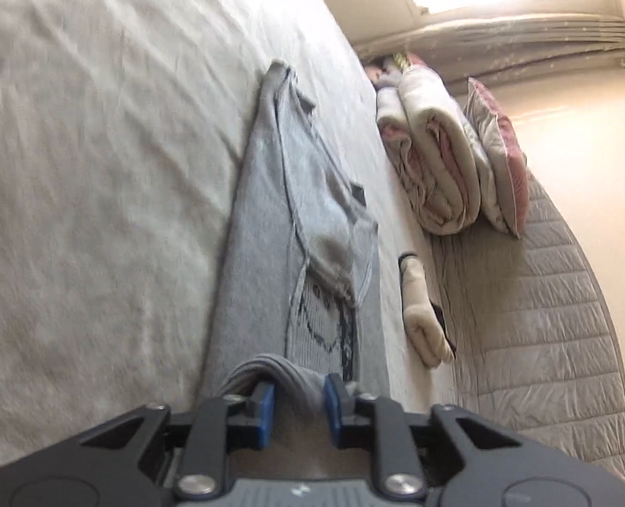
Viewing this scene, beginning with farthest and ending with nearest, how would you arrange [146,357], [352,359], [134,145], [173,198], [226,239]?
[352,359] > [226,239] > [173,198] > [134,145] > [146,357]

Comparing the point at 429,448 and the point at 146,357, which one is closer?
the point at 429,448

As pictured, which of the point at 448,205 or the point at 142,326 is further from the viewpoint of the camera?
the point at 448,205

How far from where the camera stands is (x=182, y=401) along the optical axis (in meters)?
0.139

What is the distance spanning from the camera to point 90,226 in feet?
0.395

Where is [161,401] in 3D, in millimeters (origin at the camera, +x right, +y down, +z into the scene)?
(-64, 61, 129)

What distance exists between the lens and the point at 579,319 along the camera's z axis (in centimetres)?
96.1

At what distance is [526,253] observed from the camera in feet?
3.922

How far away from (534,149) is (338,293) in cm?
192.6

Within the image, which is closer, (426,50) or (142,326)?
(142,326)

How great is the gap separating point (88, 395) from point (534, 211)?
1.630 meters

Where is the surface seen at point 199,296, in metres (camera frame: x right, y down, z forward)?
(-0.057, 0.021, 0.171)

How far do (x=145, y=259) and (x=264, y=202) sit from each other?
0.361 ft

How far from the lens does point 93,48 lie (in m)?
0.136

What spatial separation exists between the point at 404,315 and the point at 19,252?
1.951ft

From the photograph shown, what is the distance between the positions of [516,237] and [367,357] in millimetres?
1206

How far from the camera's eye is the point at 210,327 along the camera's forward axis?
0.170 metres

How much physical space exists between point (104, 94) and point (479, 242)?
4.471 feet

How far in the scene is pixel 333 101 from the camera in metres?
0.612

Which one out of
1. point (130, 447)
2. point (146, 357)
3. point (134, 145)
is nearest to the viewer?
point (130, 447)

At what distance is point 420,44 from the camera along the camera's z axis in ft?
6.456

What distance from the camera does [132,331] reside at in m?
0.126

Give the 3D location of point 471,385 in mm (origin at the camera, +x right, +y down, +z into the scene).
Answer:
(487, 386, 937)
